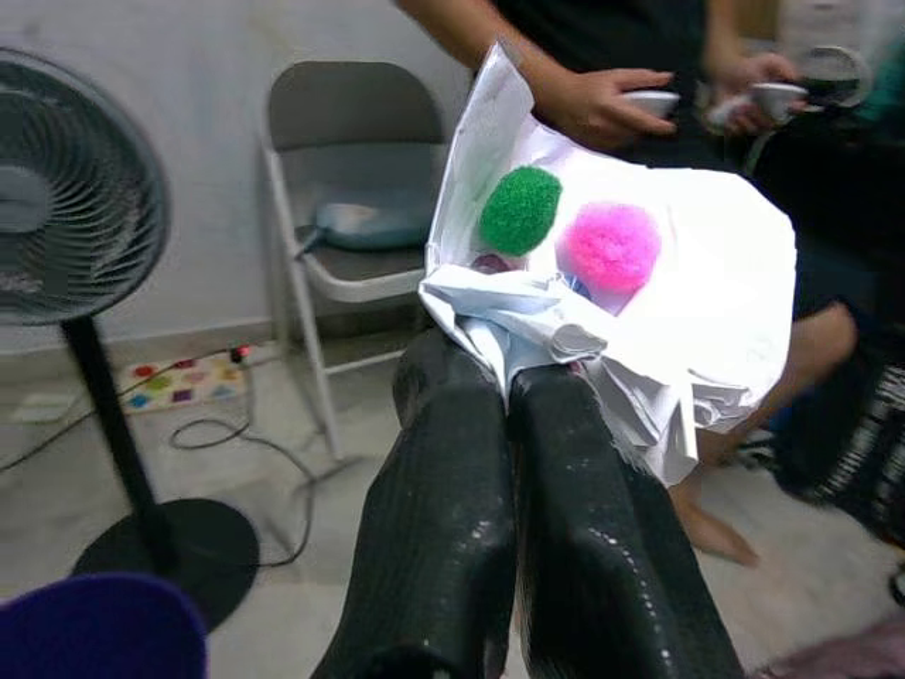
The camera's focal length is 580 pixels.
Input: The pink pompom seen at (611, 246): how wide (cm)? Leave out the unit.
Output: 1.9
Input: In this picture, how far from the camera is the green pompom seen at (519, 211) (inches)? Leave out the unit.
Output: 4.2
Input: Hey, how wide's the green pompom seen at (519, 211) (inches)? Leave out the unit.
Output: 0.5
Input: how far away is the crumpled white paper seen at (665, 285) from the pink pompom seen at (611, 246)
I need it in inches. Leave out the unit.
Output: 0.6
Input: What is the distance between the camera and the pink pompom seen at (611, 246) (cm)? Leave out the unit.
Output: 11.0
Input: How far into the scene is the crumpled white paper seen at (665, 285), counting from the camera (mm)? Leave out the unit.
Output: 116
